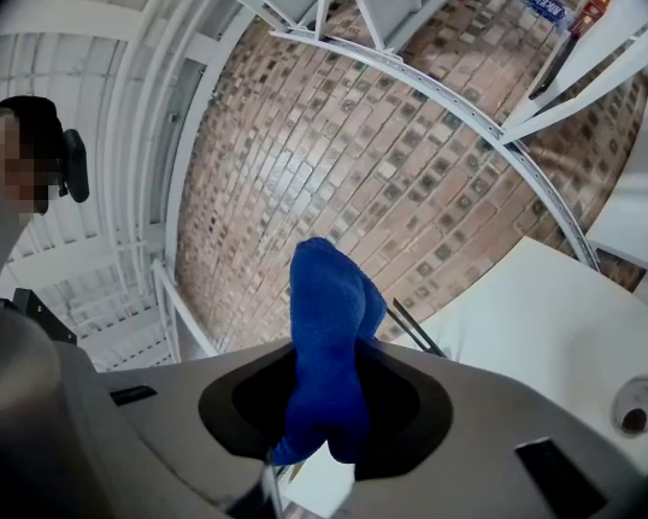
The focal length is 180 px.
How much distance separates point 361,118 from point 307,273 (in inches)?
24.87

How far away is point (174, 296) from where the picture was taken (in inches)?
60.10

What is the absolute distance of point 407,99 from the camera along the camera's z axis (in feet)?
1.339

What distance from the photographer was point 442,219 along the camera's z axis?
48.4 cm

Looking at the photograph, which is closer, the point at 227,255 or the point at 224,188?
the point at 224,188

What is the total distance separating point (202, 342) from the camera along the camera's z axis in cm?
143.8

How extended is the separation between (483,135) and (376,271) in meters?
0.543

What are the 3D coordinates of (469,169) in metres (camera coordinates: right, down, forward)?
(0.422, -0.255, 0.400)

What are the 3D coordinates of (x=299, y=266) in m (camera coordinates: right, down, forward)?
(-0.014, 0.004, 0.102)

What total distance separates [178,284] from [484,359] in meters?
2.554

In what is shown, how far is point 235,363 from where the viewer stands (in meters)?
0.066

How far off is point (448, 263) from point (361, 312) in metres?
0.559

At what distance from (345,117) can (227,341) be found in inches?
74.25

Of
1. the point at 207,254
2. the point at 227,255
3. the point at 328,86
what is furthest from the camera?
the point at 207,254

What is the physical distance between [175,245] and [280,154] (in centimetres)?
156.6

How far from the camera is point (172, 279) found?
183.9cm

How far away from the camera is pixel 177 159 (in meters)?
1.111

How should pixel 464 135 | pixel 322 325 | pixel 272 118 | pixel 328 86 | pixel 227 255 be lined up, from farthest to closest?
pixel 227 255, pixel 272 118, pixel 328 86, pixel 464 135, pixel 322 325

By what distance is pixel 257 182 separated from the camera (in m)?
0.791

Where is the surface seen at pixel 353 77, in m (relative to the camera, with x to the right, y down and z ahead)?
(0.098, -0.630, 0.452)

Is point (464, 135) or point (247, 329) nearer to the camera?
point (464, 135)

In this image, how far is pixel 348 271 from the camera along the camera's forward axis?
106 millimetres

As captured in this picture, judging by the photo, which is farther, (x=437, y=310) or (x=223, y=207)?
(x=223, y=207)
